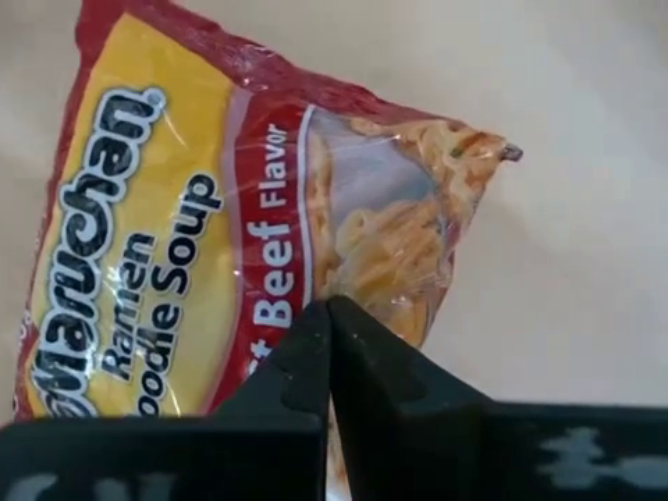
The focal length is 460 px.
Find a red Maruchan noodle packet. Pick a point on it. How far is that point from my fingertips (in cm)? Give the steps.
Where the fingertips would meet: pixel (322, 327), depth ≈ 10.9 cm
Red Maruchan noodle packet: pixel (259, 192), depth ≈ 9.3 cm
Forward = object depth − fingertip depth = 9.3 − 10.9 = -1.6 cm
Right of the fingertips ≈ -1.4 cm
Down from the fingertips ≈ -3.0 cm
Total distance = √(forward² + right² + down²) = √((-1.6)² + (-1.4)² + (-3.0)²) = 3.7 cm
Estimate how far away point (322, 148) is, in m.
0.095
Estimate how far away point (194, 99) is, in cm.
9.3
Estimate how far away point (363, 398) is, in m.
0.073
